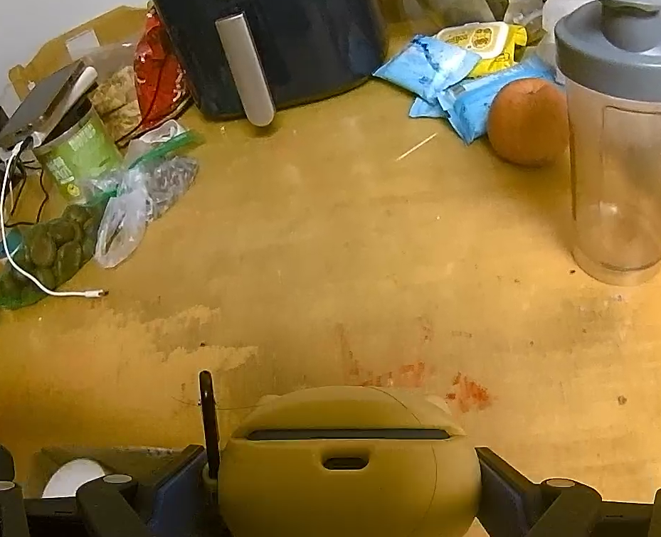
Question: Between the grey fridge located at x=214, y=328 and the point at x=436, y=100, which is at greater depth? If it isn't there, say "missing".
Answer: missing

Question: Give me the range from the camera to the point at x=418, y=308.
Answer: 37.3 centimeters

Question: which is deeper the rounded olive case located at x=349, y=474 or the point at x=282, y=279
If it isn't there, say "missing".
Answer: the point at x=282, y=279

